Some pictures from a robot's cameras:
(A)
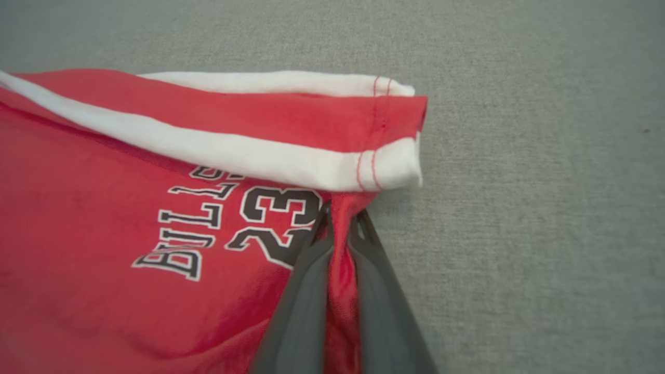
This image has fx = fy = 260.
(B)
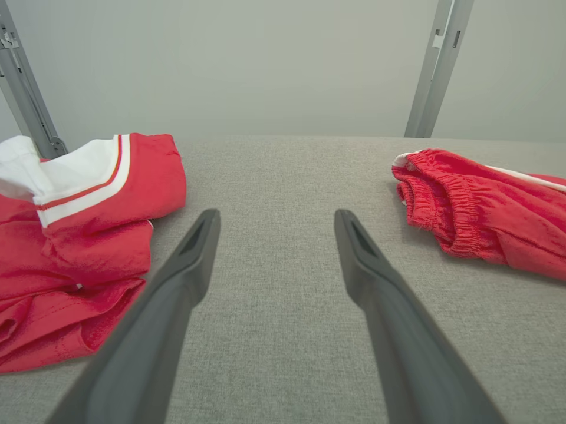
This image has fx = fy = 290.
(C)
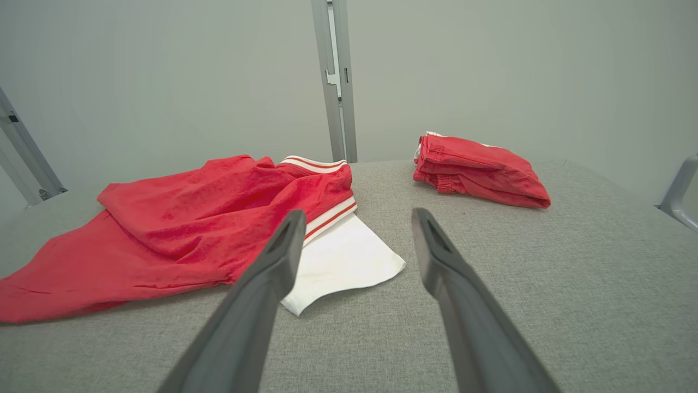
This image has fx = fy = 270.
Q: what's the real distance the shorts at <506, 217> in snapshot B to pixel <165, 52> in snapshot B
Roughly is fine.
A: 72 centimetres
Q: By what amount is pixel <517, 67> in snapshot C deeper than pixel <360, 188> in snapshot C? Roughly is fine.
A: 26 centimetres
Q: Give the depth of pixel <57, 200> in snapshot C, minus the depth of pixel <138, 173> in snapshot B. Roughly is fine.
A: 23 centimetres
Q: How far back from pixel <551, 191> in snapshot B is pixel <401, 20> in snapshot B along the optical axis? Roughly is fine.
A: 36 centimetres
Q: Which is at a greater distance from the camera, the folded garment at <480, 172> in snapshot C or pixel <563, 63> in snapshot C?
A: pixel <563, 63> in snapshot C
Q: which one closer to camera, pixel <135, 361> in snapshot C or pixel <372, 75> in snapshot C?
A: pixel <135, 361> in snapshot C
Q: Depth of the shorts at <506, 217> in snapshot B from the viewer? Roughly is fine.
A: 22 centimetres
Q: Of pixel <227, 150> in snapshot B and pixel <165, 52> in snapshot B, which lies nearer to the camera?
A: pixel <227, 150> in snapshot B
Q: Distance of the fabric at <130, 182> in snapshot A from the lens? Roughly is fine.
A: 11 centimetres
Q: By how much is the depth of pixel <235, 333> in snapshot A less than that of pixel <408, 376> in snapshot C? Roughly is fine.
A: 10 centimetres
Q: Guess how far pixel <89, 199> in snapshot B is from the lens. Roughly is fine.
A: 20 centimetres
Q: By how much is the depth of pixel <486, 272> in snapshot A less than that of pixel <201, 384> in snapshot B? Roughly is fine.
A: 8 centimetres
